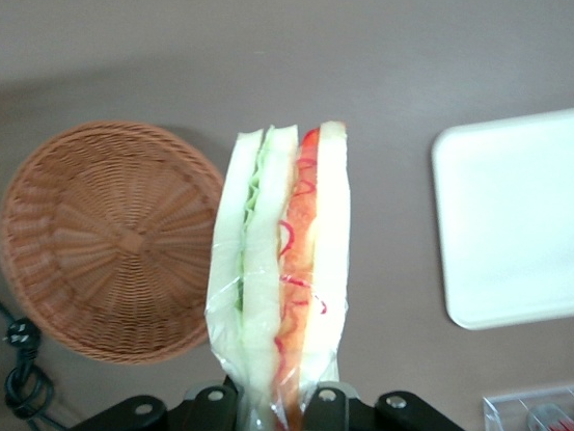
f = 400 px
1. Tell me the distance from the viewpoint to the spot at (531, 207).
[a] 251.4 cm
[b] 86.4 cm
[c] 147.3 cm
[d] 50.6 cm
d
2. What distance separates the spot at (38, 199) from the camera?
[a] 101.8 cm
[b] 50.2 cm
[c] 206.7 cm
b
3. Camera distance of the spot at (410, 147)?
[a] 50.6 cm
[b] 17.8 cm
[c] 85.2 cm
[d] 30.0 cm
a
4. What distance separates the spot at (69, 224) from the camera?
[a] 75.7 cm
[b] 52.3 cm
[c] 36.1 cm
b
